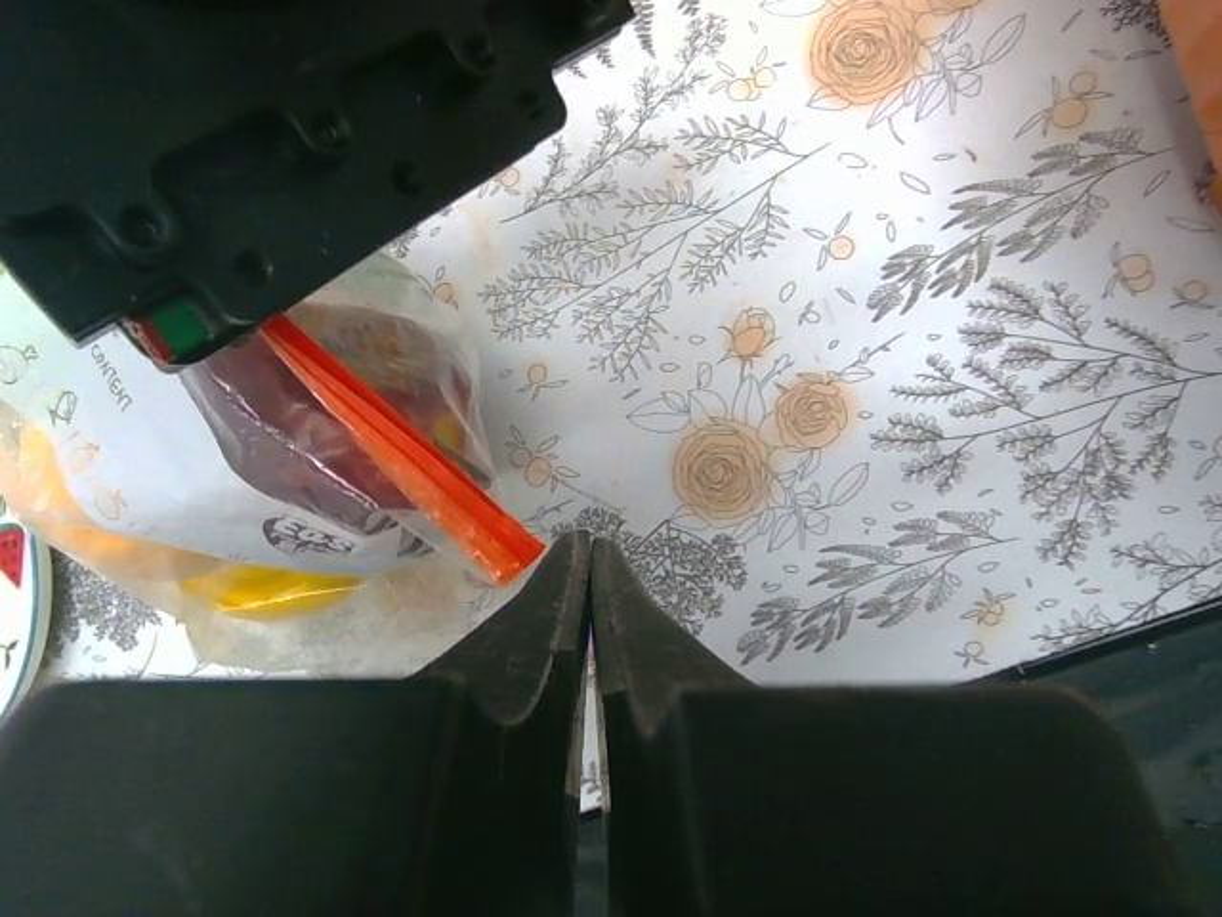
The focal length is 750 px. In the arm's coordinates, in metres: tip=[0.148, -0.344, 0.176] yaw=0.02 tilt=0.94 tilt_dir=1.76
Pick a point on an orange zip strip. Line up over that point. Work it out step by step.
Orange zip strip: pixel (405, 457)
Where the gripper would land: (685, 526)
Gap right in the image ≈ -0.039 m
Gap up in the image ≈ 0.020 m
Image right, in the arm's axes = (cos(yaw), sin(yaw)) = (cos(0.02), sin(0.02)) = (1.000, 0.020)
Image up, in the arm's axes = (-sin(yaw), cos(yaw)) = (-0.020, 1.000)
Move = gap right × image right + gap up × image up = -0.039 × (1.000, 0.020) + 0.020 × (-0.020, 1.000) = (-0.039, 0.019) m
Goal = tip + move = (0.148, -0.344) + (-0.039, 0.019) = (0.109, -0.325) m
Distance to move = √((-0.039)² + 0.019²) = 0.043 m
Already lined up (within 0.02 m)? 0.043 ≥ 0.02, so no
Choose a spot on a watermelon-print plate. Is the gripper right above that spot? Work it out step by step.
Watermelon-print plate: pixel (35, 572)
Where the gripper would land: (685, 526)
Gap right in the image ≈ -0.332 m
Gap up in the image ≈ -0.026 m
Image right, in the arm's axes = (cos(yaw), sin(yaw)) = (cos(0.02), sin(0.02)) = (1.000, 0.020)
Image up, in the arm's axes = (-sin(yaw), cos(yaw)) = (-0.020, 1.000)
Move = gap right × image right + gap up × image up = -0.332 × (1.000, 0.020) + (-0.026) × (-0.020, 1.000) = (-0.331, -0.033) m
Goal = tip + move = (0.148, -0.344) + (-0.331, -0.033) = (-0.183, -0.377) m
Distance to move = √((-0.331)² + (-0.033)²) = 0.333 m
Lined up (within 0.02 m)? 0.333 ≥ 0.02, so no
